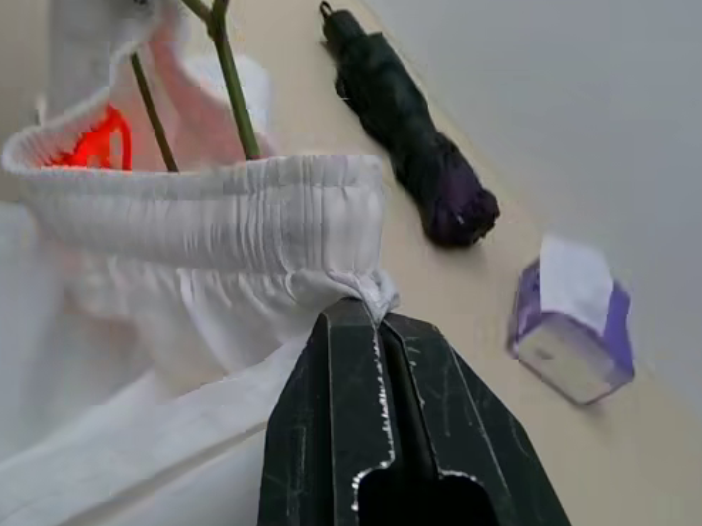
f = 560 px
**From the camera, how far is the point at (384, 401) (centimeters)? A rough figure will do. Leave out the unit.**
7

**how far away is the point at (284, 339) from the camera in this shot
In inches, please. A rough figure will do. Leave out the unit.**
4

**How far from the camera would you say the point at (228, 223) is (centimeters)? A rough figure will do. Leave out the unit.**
12

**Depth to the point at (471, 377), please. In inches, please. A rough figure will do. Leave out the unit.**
3

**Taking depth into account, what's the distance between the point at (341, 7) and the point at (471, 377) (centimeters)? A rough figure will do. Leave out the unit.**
75

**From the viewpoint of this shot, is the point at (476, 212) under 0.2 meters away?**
no

